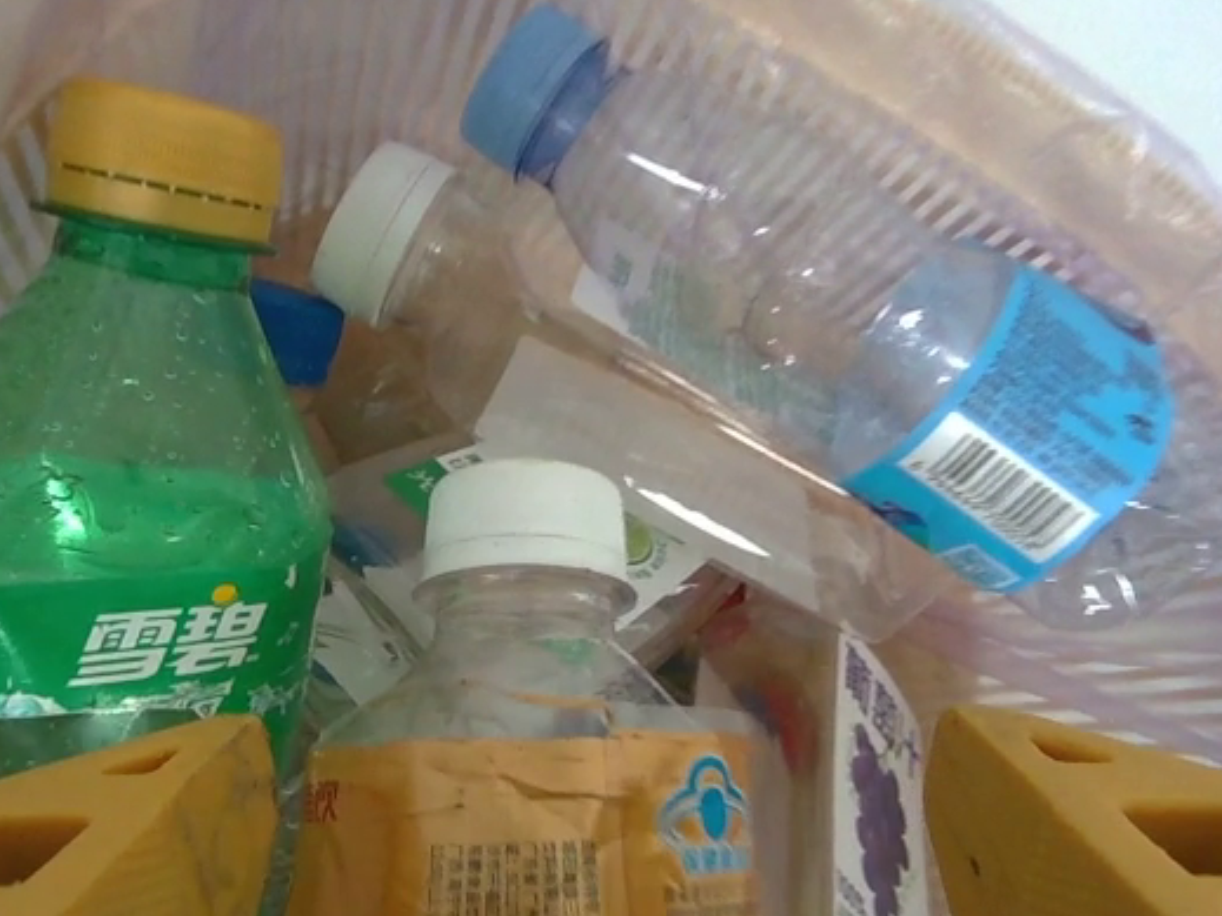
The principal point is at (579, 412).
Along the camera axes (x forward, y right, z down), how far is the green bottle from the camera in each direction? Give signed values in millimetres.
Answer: (116, -61, 16)
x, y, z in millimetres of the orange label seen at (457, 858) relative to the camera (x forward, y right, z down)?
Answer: (103, -14, 50)
